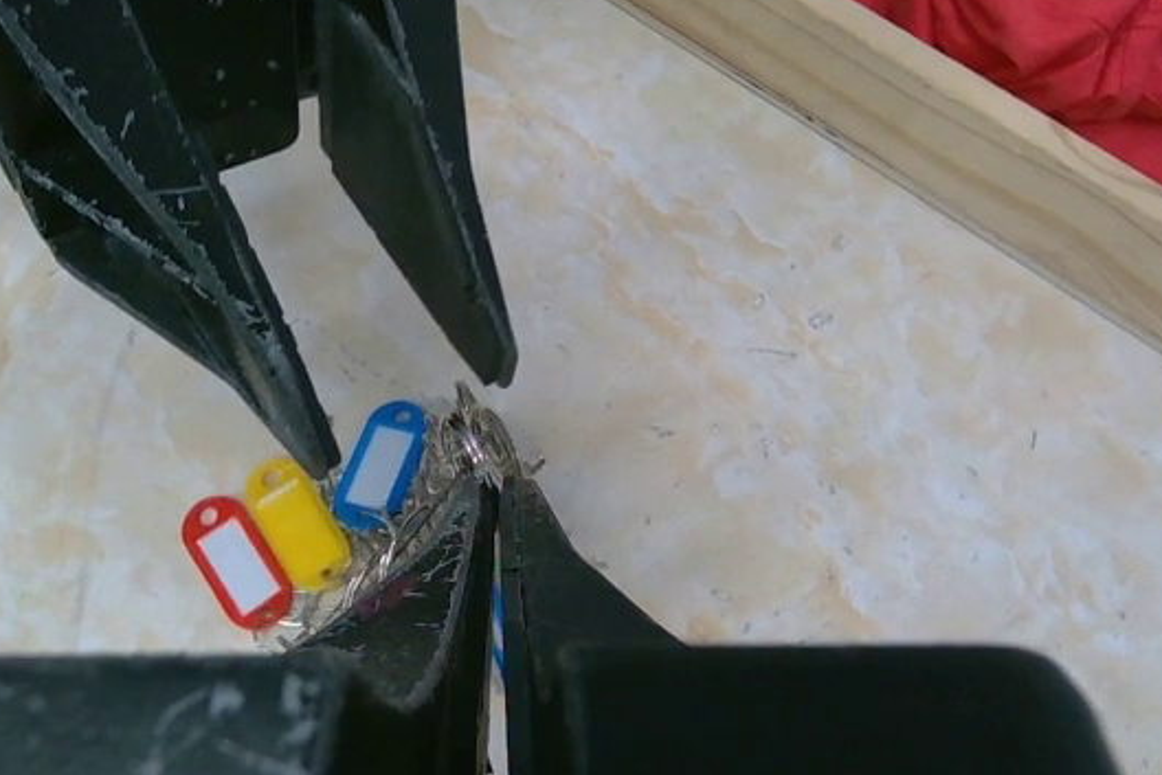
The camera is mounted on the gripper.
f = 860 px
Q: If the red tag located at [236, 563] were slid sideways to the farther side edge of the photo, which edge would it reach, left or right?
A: right
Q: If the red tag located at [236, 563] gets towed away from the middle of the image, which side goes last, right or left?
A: right
